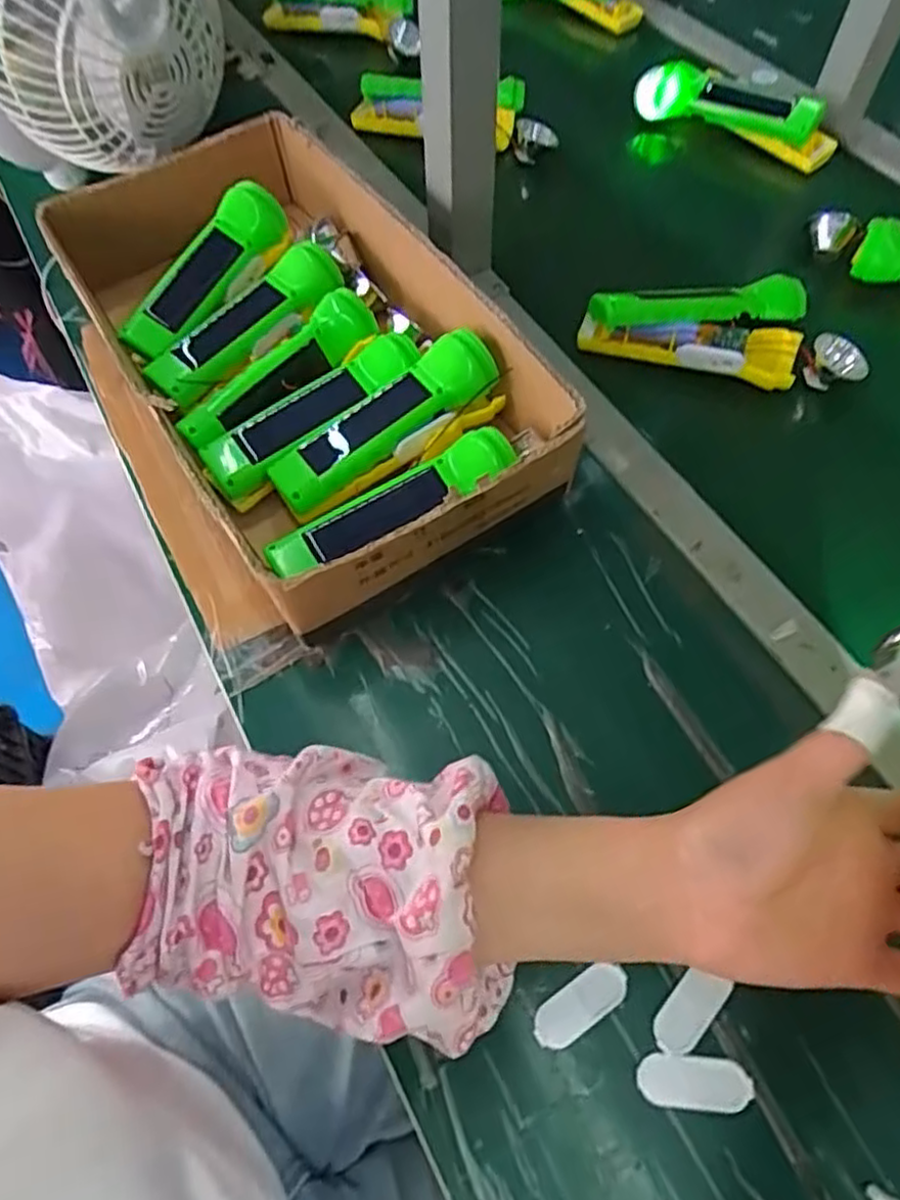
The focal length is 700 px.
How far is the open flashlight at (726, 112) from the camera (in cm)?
67.7
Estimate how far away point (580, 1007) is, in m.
0.34
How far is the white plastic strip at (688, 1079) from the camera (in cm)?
32.2
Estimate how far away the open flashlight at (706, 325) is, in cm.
53.5
